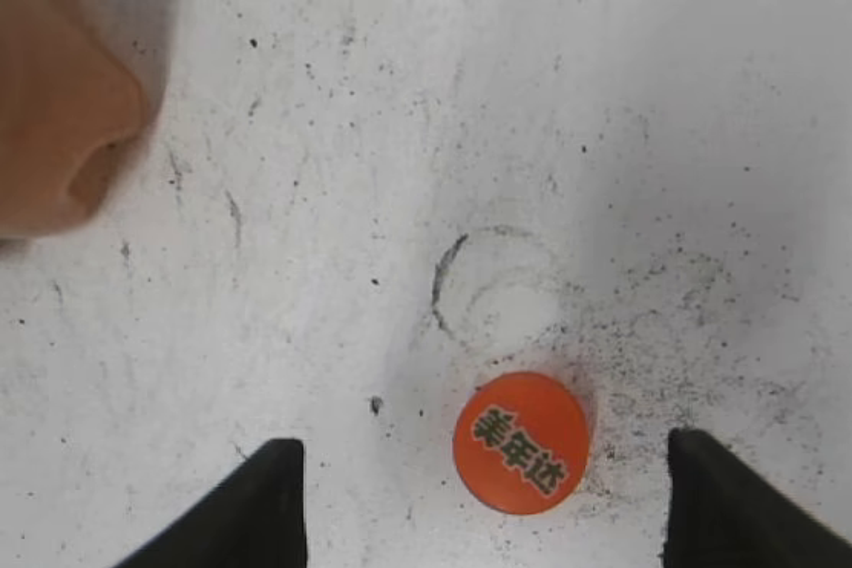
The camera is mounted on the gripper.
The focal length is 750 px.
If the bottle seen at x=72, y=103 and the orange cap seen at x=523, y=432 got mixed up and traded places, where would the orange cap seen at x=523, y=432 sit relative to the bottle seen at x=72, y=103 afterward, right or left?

left

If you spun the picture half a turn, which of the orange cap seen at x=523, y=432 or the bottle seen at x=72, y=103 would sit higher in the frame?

the orange cap

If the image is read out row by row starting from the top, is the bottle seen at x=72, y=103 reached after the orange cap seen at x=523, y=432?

no

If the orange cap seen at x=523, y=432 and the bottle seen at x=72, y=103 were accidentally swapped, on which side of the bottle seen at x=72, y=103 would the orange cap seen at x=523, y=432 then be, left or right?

left

